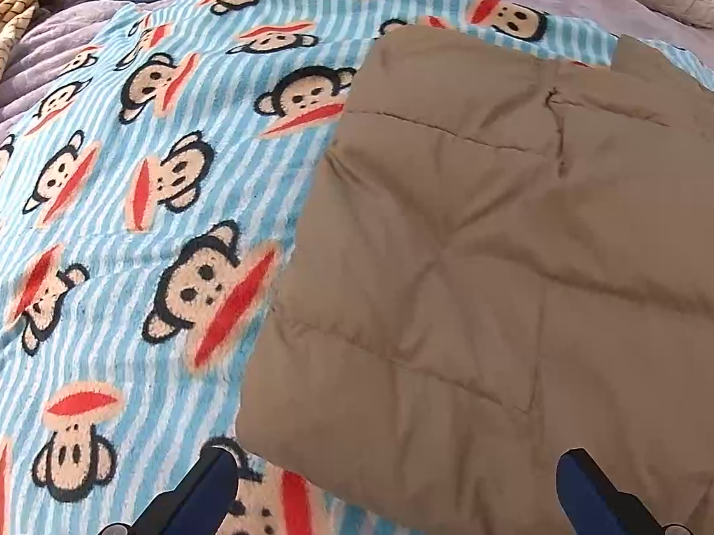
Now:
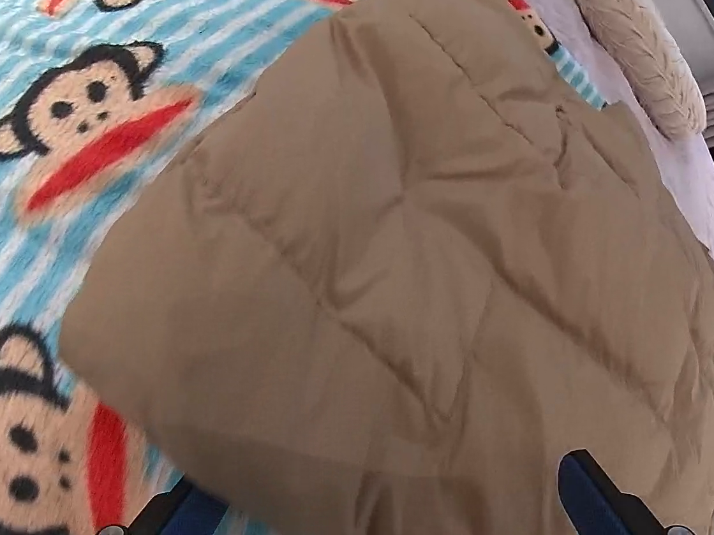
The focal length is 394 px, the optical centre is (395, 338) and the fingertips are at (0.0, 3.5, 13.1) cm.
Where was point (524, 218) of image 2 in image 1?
[544, 221]
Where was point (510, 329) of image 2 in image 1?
[567, 317]
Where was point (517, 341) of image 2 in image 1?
[577, 325]
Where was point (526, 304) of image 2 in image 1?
[577, 290]
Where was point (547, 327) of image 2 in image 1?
[603, 301]
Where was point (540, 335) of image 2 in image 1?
[597, 311]
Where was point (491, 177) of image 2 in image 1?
[505, 201]
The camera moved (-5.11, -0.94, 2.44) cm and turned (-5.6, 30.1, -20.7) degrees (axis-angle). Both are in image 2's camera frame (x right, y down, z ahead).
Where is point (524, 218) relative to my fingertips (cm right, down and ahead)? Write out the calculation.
Match in image 1: (544, 221)
Lens distortion: too large to triangulate
Estimated depth: about 17.2 cm
Right of the camera: about 6.1 cm
Down from the camera: about -5.7 cm
Offset = (right, down, depth) - fingertips = (6.1, -5.7, 17.2) - (0.0, 3.5, 13.1) = (6.1, -9.2, 4.1) cm
If I closed now, would that point be between the fingertips? no
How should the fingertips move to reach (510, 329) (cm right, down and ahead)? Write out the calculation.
Match in image 1: (567, 317)
Lens distortion: too large to triangulate
Estimated depth: about 16.2 cm
Right of the camera: about 4.9 cm
Down from the camera: about -0.4 cm
Offset = (right, down, depth) - fingertips = (4.9, -0.4, 16.2) - (0.0, 3.5, 13.1) = (4.9, -3.9, 3.1) cm
If I closed now, would that point be between the fingertips? no
